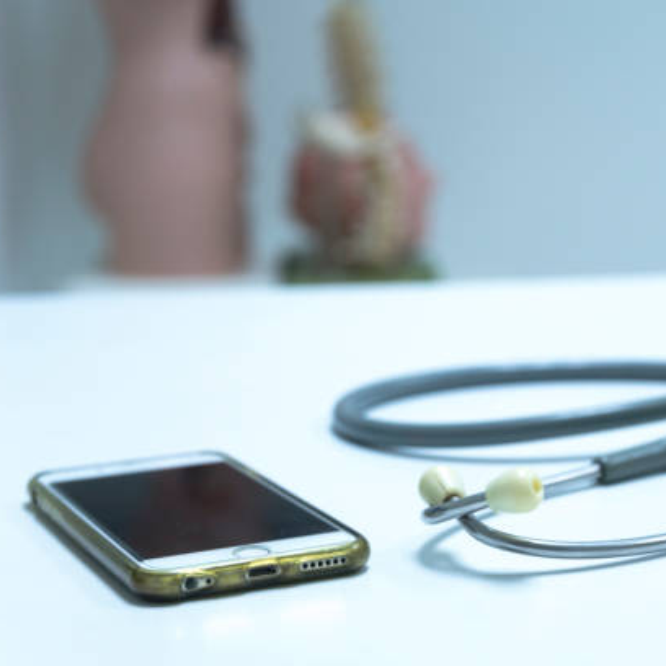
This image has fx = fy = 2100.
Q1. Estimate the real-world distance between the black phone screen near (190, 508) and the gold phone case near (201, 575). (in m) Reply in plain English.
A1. Around 0.077 m, point to point.

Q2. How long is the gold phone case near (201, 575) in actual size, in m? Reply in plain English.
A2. About 0.125 m.

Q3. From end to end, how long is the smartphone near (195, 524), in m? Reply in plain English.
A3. Approximately 0.134 m.

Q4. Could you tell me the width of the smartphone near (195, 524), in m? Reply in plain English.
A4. Around 0.058 m, I'd say.

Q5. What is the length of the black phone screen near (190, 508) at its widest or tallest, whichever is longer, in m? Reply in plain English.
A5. It's about 0.116 m long.

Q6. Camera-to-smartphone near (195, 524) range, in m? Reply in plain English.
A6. Roughly 0.828 m from the viewpoint.

